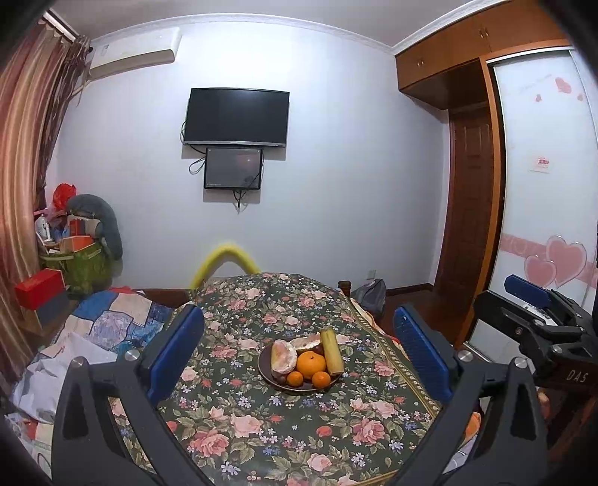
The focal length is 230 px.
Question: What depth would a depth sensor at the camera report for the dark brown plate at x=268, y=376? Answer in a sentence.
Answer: From the lens, the dark brown plate at x=268, y=376 is about 1.4 ft away.

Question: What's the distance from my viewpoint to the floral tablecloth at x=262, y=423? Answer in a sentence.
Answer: The depth of the floral tablecloth at x=262, y=423 is 1.0 ft.

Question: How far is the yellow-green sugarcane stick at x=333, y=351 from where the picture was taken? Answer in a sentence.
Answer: The estimated depth of the yellow-green sugarcane stick at x=333, y=351 from the camera is 1.4 ft.

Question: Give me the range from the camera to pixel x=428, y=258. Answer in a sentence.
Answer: Pixel x=428, y=258 sits 7.4 ft from the camera.

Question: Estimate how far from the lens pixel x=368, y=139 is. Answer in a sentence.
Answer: Along the camera's viewing axis, pixel x=368, y=139 is 5.8 ft out.

